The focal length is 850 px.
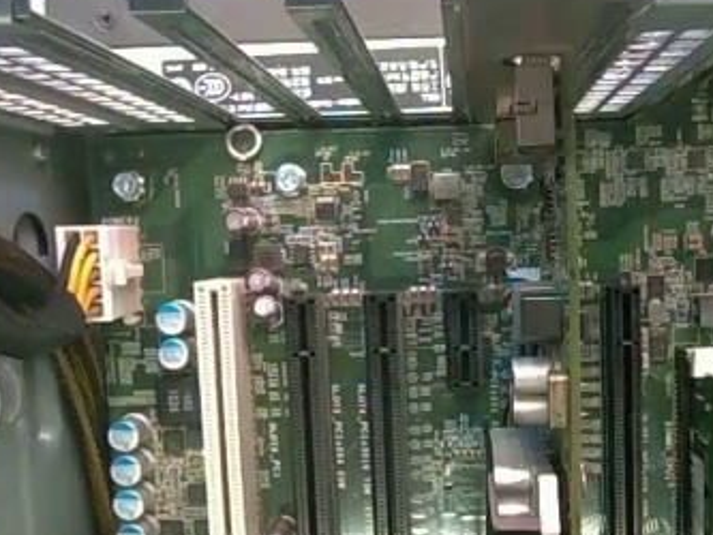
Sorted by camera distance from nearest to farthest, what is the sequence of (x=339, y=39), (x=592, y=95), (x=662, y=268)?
1. (x=339, y=39)
2. (x=592, y=95)
3. (x=662, y=268)

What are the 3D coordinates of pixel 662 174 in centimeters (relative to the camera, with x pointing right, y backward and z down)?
(7.9, -21.2, -2.4)

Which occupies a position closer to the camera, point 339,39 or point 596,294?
point 339,39

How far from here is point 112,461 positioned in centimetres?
22.7

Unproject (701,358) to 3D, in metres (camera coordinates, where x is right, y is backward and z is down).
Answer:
(0.083, -0.193, 0.022)

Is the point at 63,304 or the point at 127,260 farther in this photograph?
the point at 127,260

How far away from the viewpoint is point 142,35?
0.451 ft

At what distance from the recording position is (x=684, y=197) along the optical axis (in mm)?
211

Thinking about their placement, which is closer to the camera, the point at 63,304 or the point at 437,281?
the point at 63,304

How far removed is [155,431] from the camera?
229 mm

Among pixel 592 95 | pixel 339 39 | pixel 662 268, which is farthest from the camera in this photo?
pixel 662 268

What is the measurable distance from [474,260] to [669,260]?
0.05 m

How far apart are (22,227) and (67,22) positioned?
0.10 m

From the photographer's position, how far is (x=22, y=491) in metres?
0.20

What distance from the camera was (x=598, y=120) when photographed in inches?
8.39

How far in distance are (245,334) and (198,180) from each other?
4.2 centimetres

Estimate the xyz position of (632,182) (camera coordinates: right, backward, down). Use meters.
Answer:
(0.071, -0.213, -0.022)

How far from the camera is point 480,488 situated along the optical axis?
0.719ft

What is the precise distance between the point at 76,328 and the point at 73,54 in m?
0.07

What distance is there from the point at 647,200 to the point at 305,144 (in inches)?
3.53

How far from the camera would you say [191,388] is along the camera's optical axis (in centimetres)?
22.6

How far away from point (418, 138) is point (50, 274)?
9.4cm

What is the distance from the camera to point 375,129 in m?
0.22
